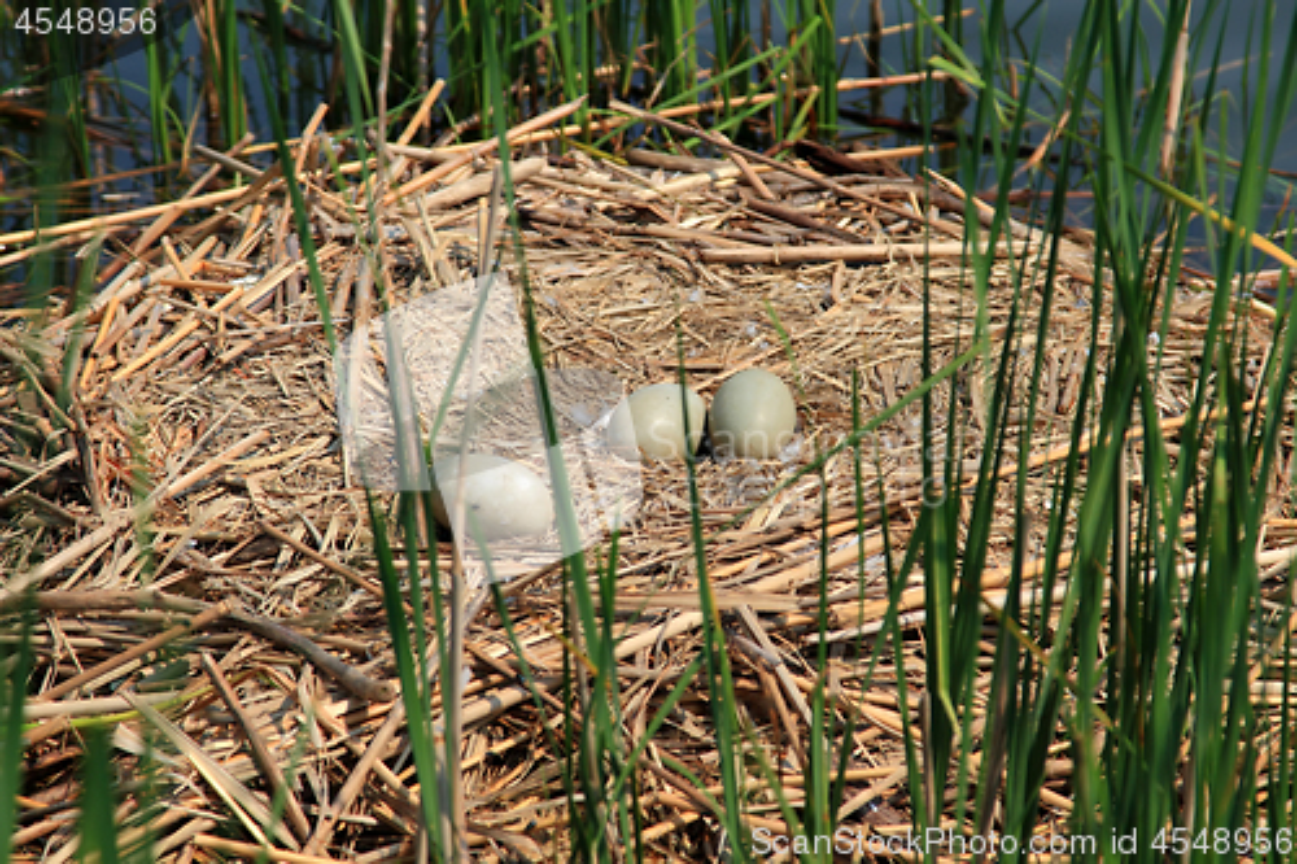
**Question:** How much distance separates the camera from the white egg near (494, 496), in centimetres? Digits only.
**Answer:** 143.9

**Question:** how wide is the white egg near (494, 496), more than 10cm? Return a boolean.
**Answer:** false

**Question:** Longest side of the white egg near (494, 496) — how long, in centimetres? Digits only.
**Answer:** 10.5

